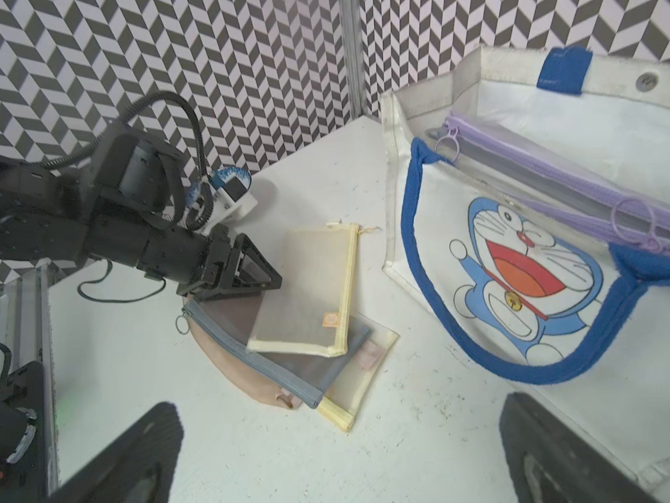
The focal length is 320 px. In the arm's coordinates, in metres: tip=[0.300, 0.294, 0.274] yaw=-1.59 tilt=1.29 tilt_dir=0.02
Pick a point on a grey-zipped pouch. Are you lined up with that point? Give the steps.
Grey-zipped pouch: pixel (300, 371)
Going straight down, the gripper lands: below the image
Error right in the image ≈ -0.066 m
Error up in the image ≈ 0.142 m
Image right, in the arm's axes = (cos(yaw), sin(yaw)) = (cos(-1.59), sin(-1.59)) = (-0.019, -1.000)
Image up, in the arm's axes = (-sin(yaw), cos(yaw)) = (1.000, -0.019)
Move = error right * image right + error up * image up = -0.066 * (-0.019, -1.000) + 0.142 * (1.000, -0.019) = (0.143, 0.063) m
Target = tip + move = (0.300, 0.294) + (0.143, 0.063) = (0.443, 0.357) m
Distance to move = sqrt(0.143^2 + 0.063^2) = 0.156 m
Lined up (within 0.02 m)? 0.156 >= 0.02, so no
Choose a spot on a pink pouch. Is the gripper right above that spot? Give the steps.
Pink pouch: pixel (230, 371)
Going straight down, the gripper lands: below the image
Error right in the image ≈ -0.153 m
Error up in the image ≈ 0.147 m
Image right, in the arm's axes = (cos(yaw), sin(yaw)) = (cos(-1.59), sin(-1.59)) = (-0.019, -1.000)
Image up, in the arm's axes = (-sin(yaw), cos(yaw)) = (1.000, -0.019)
Move = error right * image right + error up * image up = -0.153 * (-0.019, -1.000) + 0.147 * (1.000, -0.019) = (0.150, 0.150) m
Target = tip + move = (0.300, 0.294) + (0.150, 0.150) = (0.450, 0.444) m
Distance to move = sqrt(0.150^2 + 0.150^2) = 0.212 m
Lined up (within 0.02 m)? 0.212 >= 0.02, so no
